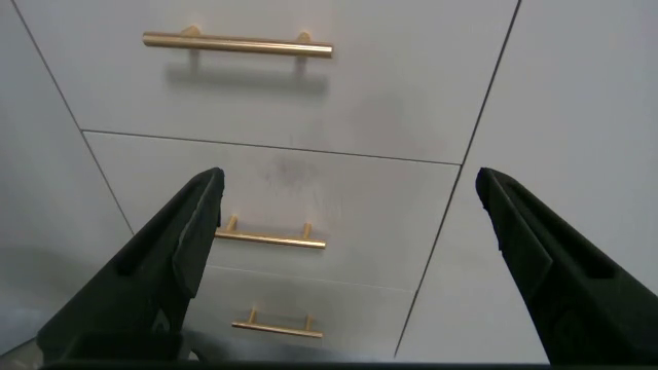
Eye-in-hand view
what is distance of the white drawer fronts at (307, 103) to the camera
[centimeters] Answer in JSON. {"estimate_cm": 30.1}
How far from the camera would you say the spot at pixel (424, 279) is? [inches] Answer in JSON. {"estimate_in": 18.2}
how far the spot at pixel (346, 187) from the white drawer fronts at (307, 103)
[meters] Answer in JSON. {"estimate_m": 0.106}
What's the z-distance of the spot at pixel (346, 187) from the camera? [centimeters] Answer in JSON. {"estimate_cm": 36.4}
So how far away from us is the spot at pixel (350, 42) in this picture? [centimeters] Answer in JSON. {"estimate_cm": 26.2}
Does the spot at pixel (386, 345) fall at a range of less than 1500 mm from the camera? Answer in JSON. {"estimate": true}
